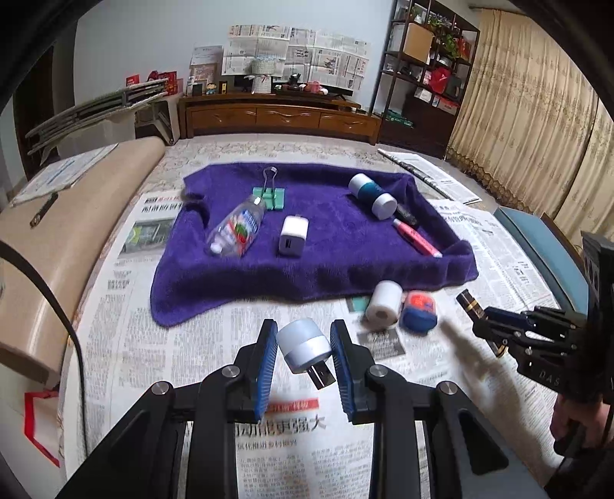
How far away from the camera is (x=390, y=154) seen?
0.57 m

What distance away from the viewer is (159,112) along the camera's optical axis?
1366mm

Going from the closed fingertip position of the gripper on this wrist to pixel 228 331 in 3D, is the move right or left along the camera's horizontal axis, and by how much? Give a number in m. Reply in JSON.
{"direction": "left", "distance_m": 0.061}

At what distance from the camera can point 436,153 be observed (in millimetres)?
2302

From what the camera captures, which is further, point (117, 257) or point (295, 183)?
point (295, 183)

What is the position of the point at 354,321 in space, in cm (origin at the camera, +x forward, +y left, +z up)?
(20.5, -4.6, -4.9)

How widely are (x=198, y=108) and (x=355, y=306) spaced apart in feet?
6.85

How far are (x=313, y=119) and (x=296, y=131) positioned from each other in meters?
0.20

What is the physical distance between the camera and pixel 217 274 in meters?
0.18

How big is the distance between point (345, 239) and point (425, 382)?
18.0cm

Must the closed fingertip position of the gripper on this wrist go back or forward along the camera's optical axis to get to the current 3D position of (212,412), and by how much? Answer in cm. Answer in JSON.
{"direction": "back", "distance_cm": 7.4}

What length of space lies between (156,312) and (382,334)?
20.2cm

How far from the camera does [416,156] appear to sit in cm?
63.5

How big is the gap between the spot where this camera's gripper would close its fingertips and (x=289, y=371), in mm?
59

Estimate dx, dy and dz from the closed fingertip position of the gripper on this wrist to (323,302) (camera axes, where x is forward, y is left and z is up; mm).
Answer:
(85, -19, 2)

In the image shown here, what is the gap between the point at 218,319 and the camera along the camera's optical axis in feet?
0.62

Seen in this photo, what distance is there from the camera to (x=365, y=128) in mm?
1924

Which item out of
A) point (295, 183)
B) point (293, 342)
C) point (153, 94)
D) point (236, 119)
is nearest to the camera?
point (293, 342)

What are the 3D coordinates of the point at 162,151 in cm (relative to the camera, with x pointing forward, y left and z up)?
(40.8, 31.0, 25.5)

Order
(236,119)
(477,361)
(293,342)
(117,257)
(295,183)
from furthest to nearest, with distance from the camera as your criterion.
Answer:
(236,119) > (295,183) > (117,257) > (477,361) > (293,342)

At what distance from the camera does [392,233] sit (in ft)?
0.98

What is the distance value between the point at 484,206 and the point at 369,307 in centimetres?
56.2

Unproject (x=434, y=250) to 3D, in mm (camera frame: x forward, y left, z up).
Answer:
(271, -170, 22)

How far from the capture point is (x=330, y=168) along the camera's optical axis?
348 millimetres

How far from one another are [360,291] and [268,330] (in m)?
0.13

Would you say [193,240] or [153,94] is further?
[153,94]

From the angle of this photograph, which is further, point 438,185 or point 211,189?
point 438,185
